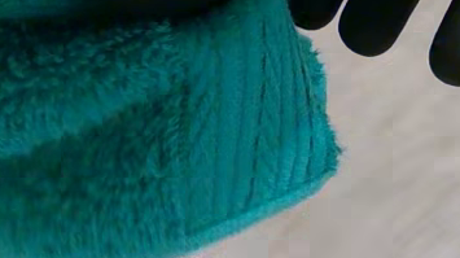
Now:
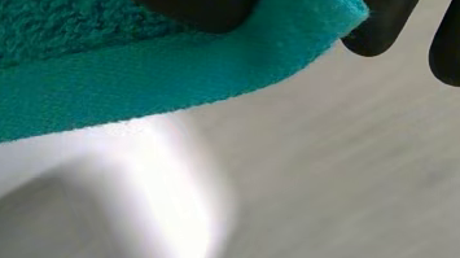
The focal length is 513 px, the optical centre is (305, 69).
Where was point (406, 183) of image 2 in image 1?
out of view
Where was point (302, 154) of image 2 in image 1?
out of view
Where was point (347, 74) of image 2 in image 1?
[429, 250]
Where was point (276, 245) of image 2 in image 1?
out of view
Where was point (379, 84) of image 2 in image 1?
out of view
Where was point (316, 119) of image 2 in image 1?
out of view
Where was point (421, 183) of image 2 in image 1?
out of view
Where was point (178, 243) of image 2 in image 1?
out of view
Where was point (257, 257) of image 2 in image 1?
out of view
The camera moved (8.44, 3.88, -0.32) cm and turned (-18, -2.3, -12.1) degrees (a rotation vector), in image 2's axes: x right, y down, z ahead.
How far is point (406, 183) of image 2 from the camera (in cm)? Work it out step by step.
In image 1: out of view, so can't triangulate
Depth by eye: about 62.9 cm
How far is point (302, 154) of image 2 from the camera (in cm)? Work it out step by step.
In image 1: out of view, so can't triangulate
Depth by eye: about 63.5 cm
